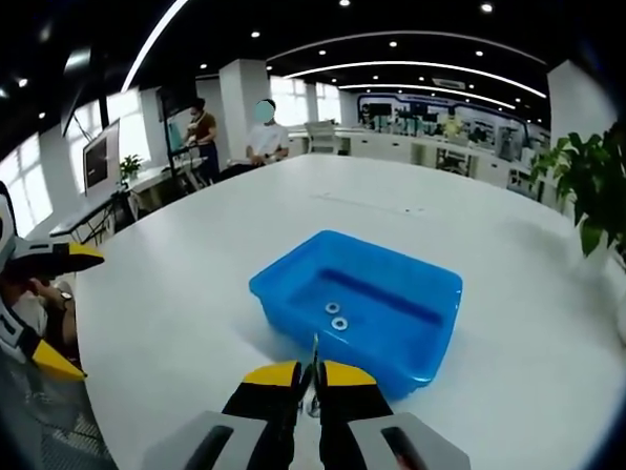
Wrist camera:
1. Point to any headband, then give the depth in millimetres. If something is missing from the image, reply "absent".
absent
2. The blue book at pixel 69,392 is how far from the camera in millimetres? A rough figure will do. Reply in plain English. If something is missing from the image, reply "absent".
absent
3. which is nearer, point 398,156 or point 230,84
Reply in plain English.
Point 398,156 sits closer.
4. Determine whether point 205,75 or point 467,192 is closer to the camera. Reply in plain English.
It looks like point 467,192 is nearer.
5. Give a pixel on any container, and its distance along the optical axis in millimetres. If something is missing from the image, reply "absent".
415,355, 166 millimetres
